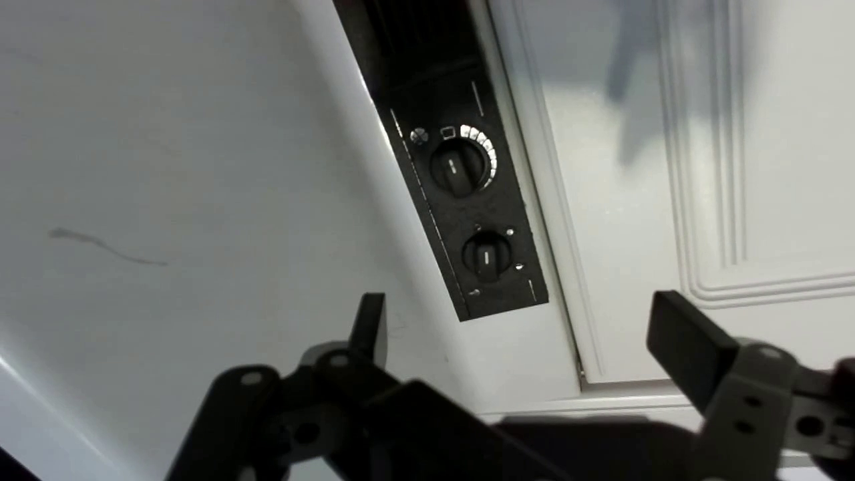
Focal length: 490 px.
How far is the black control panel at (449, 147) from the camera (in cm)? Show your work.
Actual size ≈ 5.0 cm
Endpoints: (400, 167), (504, 126)
Size in pixels = √((504 - 400)² + (167 - 126)²) = 112 px
Depth = focal length · actual size / size in pixels = 490 · 5.0 / 112 = 21.9 cm
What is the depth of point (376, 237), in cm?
23.5
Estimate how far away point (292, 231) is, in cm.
19.6
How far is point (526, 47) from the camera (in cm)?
20.4
